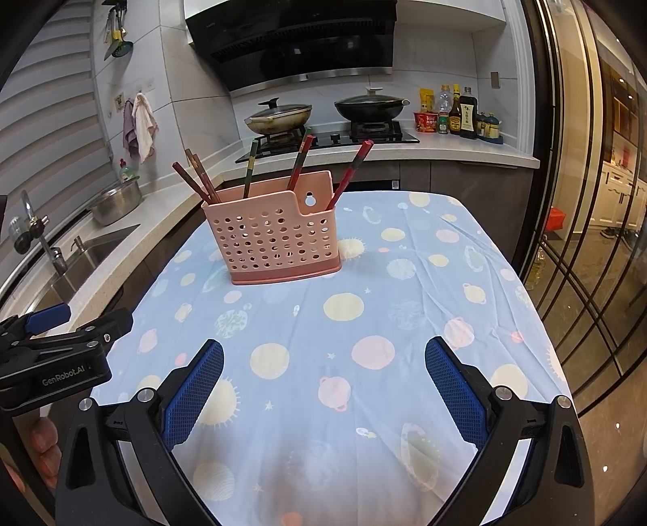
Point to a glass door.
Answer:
(599, 202)

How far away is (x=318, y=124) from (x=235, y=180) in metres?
0.664

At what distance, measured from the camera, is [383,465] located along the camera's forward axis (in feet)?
0.567

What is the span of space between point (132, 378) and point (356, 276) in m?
0.381

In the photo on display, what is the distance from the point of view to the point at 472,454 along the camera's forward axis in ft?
0.522

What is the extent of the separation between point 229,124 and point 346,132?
25.83 inches

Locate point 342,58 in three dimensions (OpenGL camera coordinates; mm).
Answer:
(87, 1060, -910)

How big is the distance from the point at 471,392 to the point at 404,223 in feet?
1.497

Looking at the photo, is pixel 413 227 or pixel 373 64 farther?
pixel 373 64

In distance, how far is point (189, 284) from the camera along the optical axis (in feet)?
1.361

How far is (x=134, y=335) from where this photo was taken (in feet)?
1.074

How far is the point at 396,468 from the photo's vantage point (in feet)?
0.550

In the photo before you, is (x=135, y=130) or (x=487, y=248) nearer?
(x=487, y=248)

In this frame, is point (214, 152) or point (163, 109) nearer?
point (163, 109)

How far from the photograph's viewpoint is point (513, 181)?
0.777 m

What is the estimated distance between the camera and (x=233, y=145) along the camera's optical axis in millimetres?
1205

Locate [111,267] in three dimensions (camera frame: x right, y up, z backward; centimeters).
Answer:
(-47.7, 1.0, -40.8)

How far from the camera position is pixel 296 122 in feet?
3.173
